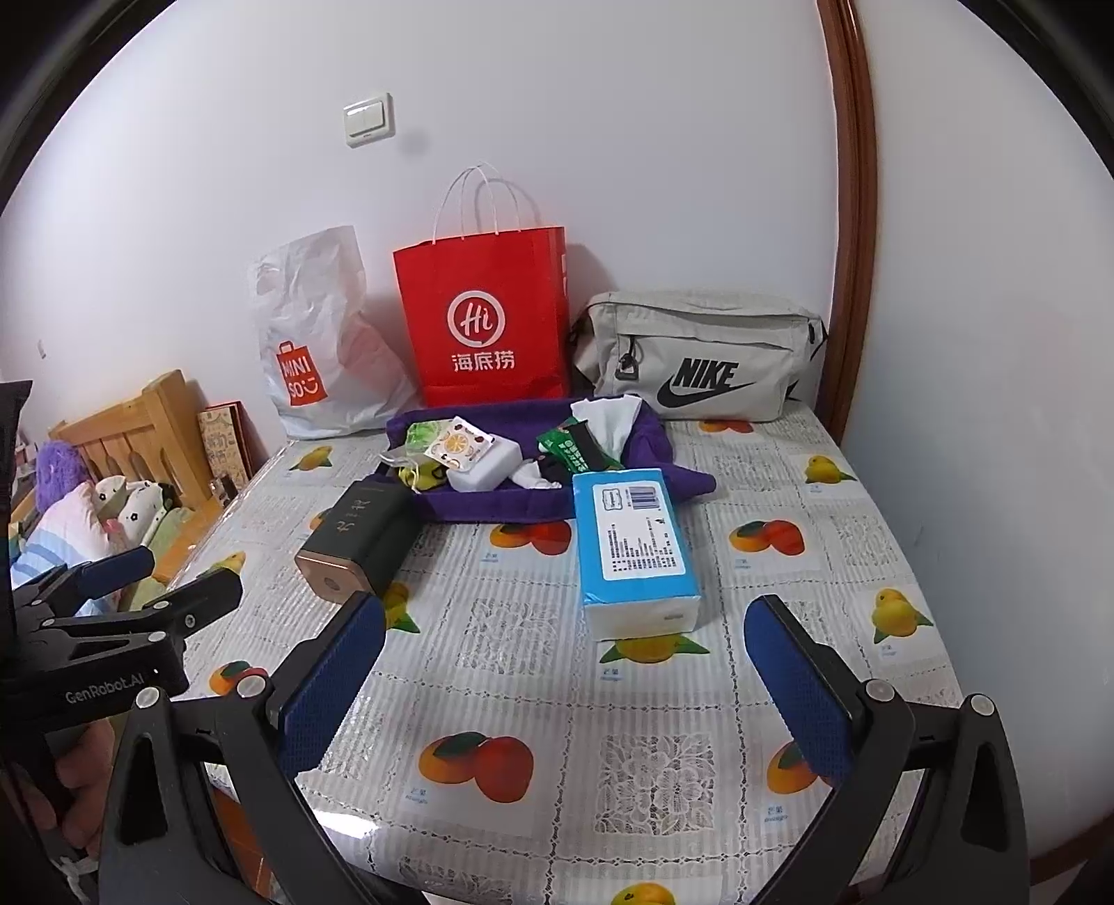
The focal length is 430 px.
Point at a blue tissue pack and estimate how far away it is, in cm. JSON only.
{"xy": [640, 589], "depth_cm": 30.7}
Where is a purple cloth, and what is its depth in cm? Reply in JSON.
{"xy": [520, 422], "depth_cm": 61.3}
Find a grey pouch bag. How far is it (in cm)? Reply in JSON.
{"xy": [694, 353], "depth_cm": 56.1}
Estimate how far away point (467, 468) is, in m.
0.483
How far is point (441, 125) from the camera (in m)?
0.499
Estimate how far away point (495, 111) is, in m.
0.487
